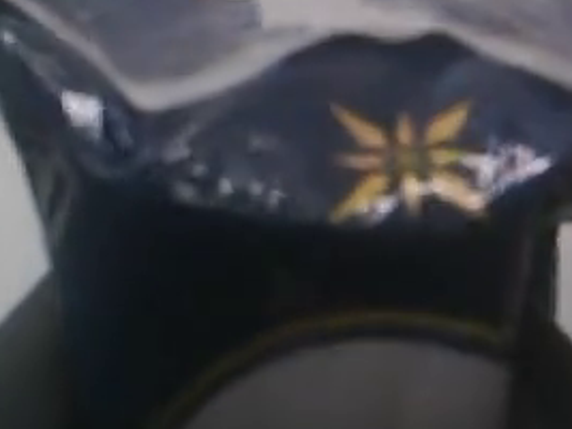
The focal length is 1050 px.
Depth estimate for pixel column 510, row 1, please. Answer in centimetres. Approx. 20.3cm.
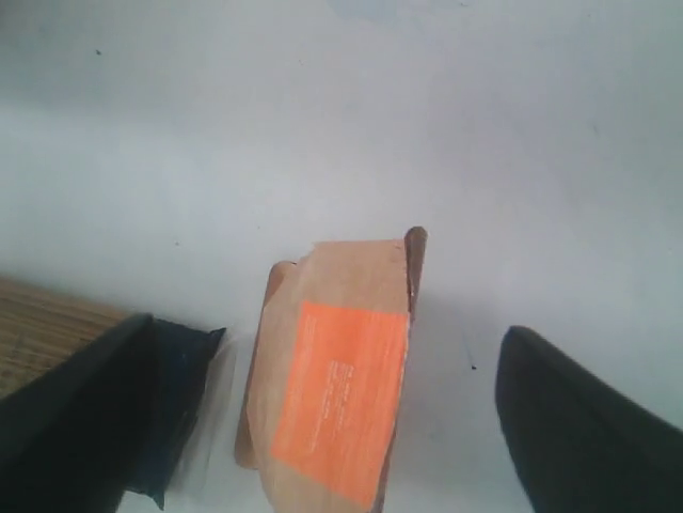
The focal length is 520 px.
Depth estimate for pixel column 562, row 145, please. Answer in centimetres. Approx. 39.9cm.
